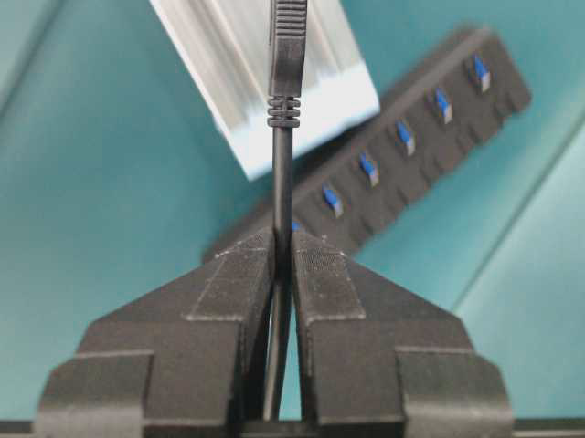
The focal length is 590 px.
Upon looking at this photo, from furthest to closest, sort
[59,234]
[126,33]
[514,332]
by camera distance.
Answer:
[514,332] > [59,234] > [126,33]

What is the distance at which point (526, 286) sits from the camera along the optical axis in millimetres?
337

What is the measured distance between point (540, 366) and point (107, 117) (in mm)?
295

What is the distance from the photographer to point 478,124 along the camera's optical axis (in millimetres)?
262

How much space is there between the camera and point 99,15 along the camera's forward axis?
22.2 centimetres

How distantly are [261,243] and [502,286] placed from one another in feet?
0.752

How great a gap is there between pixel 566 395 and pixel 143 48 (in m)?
0.337

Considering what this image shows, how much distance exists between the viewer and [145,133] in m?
0.245

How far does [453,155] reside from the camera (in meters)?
0.265

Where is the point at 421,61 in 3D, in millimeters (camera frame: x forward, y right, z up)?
(259, 58, 73)

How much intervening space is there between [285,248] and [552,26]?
0.193 meters

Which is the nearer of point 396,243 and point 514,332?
point 396,243

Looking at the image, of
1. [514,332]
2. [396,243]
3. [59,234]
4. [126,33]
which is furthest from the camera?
[514,332]

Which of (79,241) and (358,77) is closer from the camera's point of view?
(358,77)

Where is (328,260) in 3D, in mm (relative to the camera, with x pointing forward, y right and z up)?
(124, 8, -7)

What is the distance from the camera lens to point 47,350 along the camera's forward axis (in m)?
0.277

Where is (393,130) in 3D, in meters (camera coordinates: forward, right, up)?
(0.251, 0.044, 0.041)

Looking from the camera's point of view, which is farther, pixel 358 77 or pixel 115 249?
pixel 115 249

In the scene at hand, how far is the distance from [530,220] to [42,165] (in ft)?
0.795

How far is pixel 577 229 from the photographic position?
0.328 metres

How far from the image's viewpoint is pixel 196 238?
0.272 meters

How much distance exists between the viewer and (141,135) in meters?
0.245

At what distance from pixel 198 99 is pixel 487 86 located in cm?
12.2
